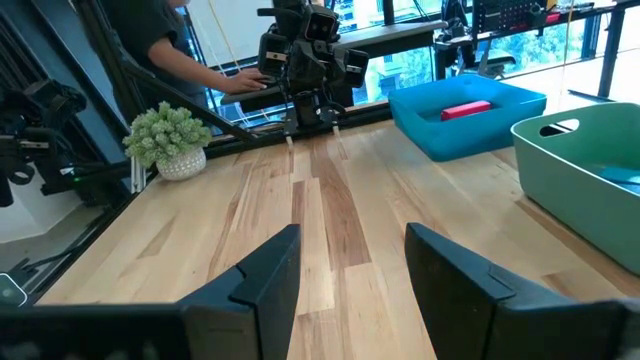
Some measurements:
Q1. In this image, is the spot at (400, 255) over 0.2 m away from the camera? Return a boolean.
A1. True

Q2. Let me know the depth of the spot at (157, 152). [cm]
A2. The camera is 58.3 cm from the spot at (157, 152).

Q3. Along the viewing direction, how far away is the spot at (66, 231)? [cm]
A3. The depth is 214.2 cm.

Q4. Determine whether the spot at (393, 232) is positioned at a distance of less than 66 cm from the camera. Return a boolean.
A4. True

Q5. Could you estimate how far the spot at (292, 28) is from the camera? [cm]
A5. 56.1 cm from the camera.

